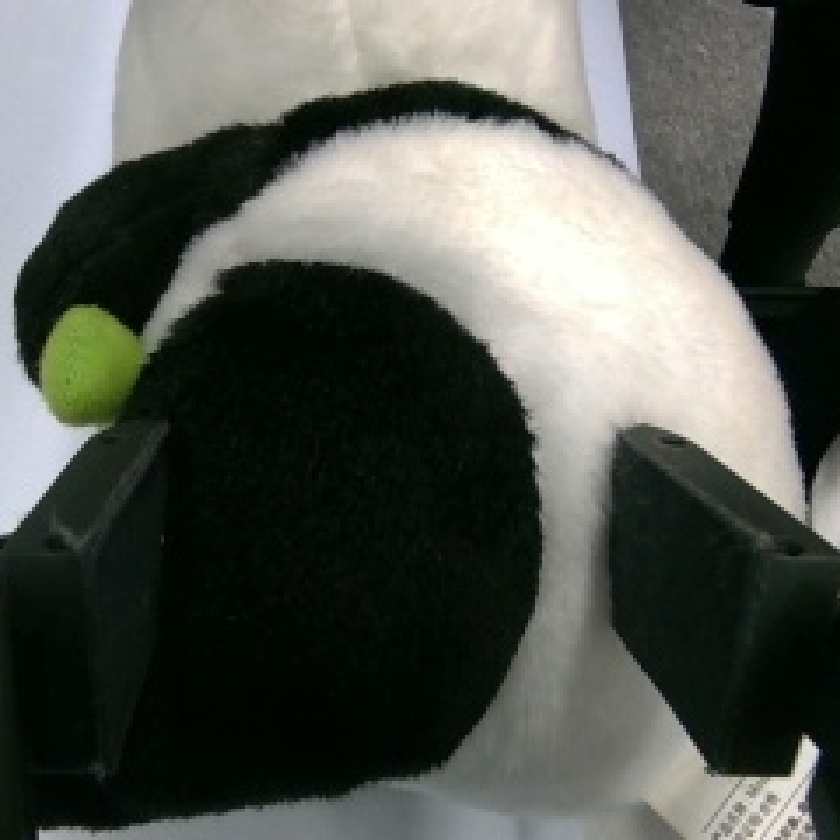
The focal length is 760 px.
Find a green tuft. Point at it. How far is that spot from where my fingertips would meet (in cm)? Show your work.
Where the fingertips would meet: pixel (380, 470), depth ≈ 11.4 cm
Green tuft: pixel (92, 365), depth ≈ 12.1 cm
Ahead = object depth - fingertip depth = 12.1 - 11.4 = 0.7 cm
Right of the fingertips ≈ -4.5 cm
Down from the fingertips ≈ -1.6 cm
Straight-line distance = sqrt(ahead^2 + right^2 + down^2) = sqrt(0.7^2 + (-4.5)^2 + (-1.6)^2) = 4.8 cm
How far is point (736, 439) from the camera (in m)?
0.108
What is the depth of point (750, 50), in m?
1.067
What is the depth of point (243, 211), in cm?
13.1
